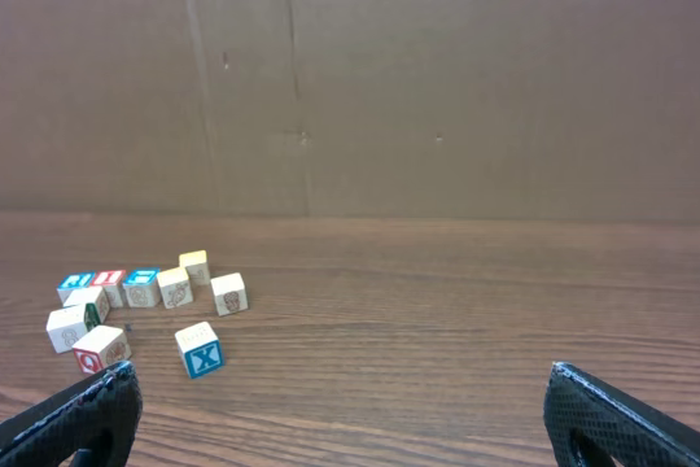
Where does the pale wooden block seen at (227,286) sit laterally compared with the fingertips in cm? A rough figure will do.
12cm to the left.
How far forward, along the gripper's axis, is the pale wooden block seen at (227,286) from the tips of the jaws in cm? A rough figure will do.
30cm.
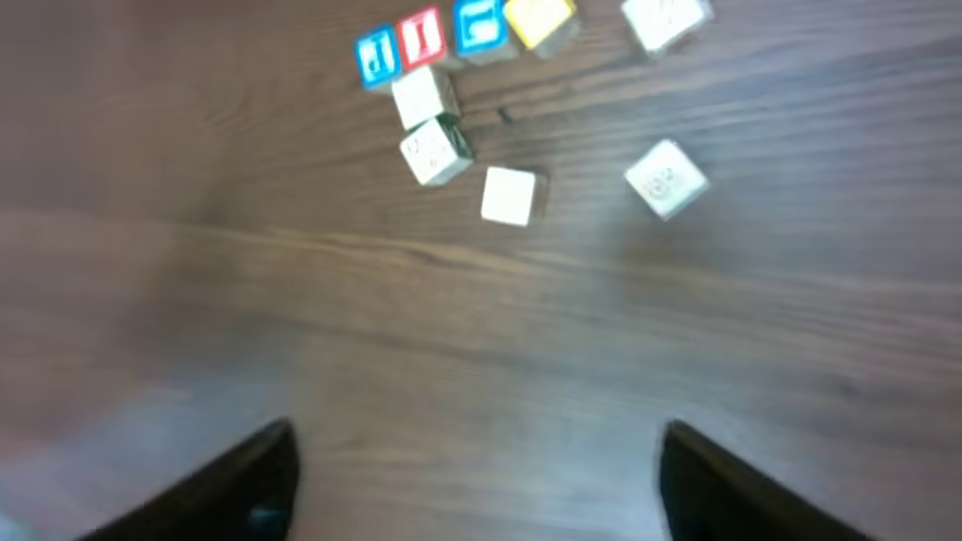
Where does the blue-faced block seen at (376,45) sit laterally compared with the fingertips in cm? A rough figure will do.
7cm to the left.
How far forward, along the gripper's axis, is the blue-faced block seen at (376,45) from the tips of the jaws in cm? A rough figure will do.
27cm.
